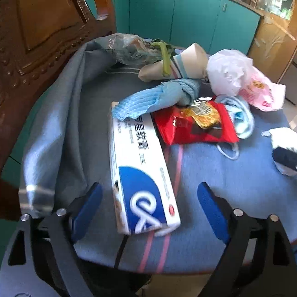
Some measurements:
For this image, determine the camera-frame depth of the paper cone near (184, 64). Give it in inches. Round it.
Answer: around 6 in
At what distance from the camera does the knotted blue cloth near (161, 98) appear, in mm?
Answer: around 124 mm
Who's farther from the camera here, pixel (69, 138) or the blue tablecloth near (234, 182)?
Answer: the blue tablecloth near (234, 182)
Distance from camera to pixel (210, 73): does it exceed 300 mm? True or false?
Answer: false
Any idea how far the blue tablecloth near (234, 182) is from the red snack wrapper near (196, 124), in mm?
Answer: around 76 mm
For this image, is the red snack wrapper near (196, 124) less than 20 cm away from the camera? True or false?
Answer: true
